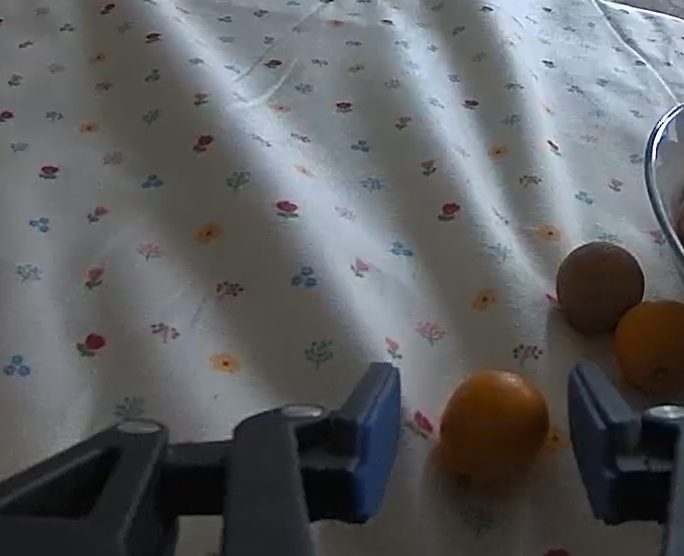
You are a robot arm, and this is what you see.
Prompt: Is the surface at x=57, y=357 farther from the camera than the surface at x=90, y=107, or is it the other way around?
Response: The surface at x=90, y=107.

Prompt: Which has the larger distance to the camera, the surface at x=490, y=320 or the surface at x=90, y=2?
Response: The surface at x=90, y=2.

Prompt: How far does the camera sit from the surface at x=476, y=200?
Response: About 24.1cm.

